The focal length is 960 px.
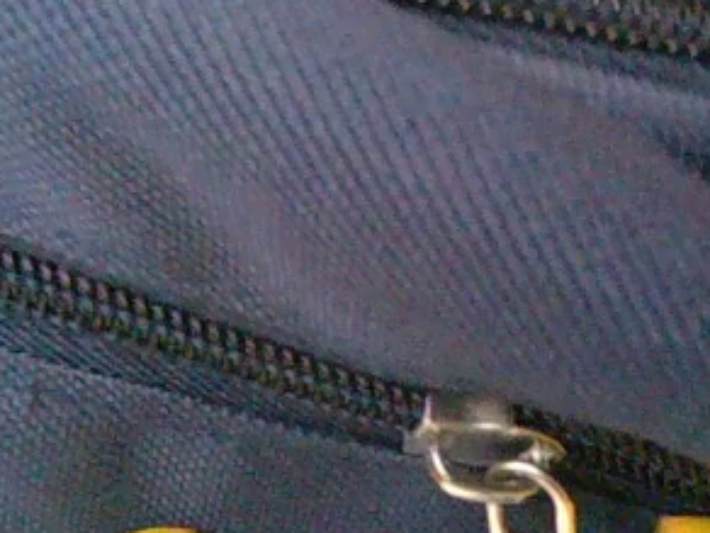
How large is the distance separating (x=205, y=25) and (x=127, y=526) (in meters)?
0.051

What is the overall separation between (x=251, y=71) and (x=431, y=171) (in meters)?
0.014

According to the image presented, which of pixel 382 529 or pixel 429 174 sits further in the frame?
pixel 382 529

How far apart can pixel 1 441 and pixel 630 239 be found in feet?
0.195

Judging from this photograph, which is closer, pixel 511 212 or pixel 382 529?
pixel 511 212

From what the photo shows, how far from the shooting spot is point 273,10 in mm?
64

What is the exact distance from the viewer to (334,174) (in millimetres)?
68

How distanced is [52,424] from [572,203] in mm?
51

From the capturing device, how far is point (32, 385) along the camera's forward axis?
0.088 m

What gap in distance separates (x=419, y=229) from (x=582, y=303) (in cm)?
1.3

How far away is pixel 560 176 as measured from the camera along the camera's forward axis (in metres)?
0.068

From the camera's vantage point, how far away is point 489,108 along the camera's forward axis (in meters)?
0.066

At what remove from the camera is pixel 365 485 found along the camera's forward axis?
9.1 cm

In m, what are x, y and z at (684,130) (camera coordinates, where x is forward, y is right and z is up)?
(0.075, 0.026, 0.011)

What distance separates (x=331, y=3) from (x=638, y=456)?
4.8 centimetres

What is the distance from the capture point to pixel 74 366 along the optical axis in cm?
8.8

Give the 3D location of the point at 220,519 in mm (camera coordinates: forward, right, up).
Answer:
(92, -13, -24)

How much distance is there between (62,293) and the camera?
0.086 metres

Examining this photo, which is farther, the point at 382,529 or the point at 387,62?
the point at 382,529

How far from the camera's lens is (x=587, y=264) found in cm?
6.9

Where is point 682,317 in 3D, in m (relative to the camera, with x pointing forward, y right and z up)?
(0.070, 0.024, -0.004)
